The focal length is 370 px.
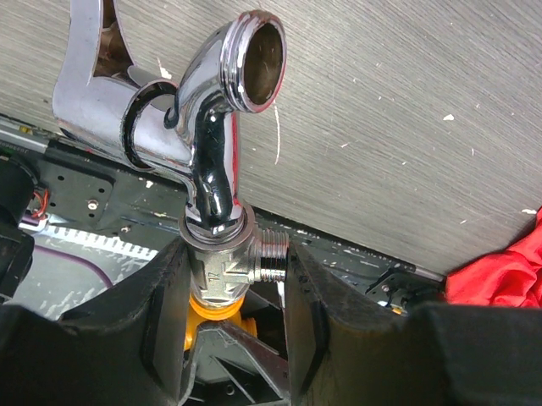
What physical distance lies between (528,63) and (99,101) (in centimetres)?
39.3

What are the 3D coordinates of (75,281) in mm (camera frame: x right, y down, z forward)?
(-264, 106, 471)

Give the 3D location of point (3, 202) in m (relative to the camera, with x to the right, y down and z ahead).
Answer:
(-0.226, 0.000, 0.289)

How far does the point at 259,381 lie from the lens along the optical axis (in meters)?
0.223

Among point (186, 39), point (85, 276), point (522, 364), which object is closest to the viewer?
point (522, 364)

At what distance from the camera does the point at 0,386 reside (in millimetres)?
32

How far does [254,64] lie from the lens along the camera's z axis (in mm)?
93

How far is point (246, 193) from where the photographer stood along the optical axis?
0.412 metres

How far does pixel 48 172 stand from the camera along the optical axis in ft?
1.112

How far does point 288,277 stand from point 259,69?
6.3 cm

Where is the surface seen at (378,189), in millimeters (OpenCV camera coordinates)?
(124, -15, 440)

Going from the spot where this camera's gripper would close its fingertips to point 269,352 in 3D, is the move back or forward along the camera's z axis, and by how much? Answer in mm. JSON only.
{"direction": "forward", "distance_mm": 61}

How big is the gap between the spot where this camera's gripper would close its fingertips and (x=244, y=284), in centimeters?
1.8

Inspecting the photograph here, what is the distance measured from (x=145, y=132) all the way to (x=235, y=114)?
0.025 m

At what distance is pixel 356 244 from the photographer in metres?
0.512

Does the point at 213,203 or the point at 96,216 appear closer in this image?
the point at 213,203

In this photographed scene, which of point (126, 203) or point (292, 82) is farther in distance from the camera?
point (126, 203)

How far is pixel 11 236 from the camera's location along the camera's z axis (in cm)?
25.9

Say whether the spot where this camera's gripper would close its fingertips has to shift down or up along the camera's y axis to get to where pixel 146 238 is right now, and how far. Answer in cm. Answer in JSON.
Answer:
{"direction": "down", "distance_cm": 2.4}

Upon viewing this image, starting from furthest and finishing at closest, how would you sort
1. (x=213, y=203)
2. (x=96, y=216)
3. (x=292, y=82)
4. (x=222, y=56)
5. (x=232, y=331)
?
(x=96, y=216), (x=292, y=82), (x=232, y=331), (x=213, y=203), (x=222, y=56)

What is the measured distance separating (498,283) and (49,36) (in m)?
0.660

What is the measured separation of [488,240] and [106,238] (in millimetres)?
524

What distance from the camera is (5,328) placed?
0.033m

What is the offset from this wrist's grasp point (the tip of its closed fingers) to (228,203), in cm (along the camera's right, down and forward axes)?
(0.2, -1.9, -3.6)

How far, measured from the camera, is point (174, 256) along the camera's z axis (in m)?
0.117

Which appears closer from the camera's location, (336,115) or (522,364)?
(522,364)

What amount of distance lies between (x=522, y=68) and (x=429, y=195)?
0.162 meters
